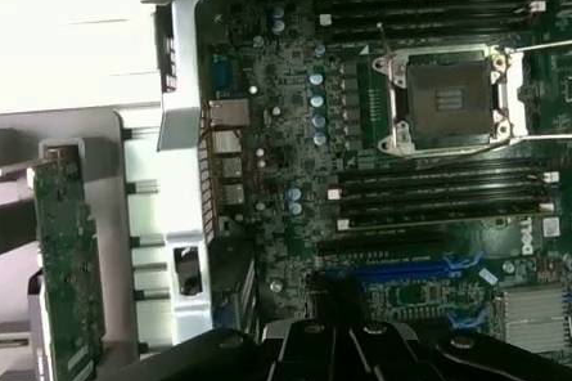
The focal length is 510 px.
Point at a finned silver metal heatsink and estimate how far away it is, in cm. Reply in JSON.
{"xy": [534, 310], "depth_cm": 35.2}
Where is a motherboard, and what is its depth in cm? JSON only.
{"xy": [426, 137], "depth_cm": 35.3}
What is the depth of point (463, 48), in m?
0.352
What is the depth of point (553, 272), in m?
0.358
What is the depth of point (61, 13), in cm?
36.8
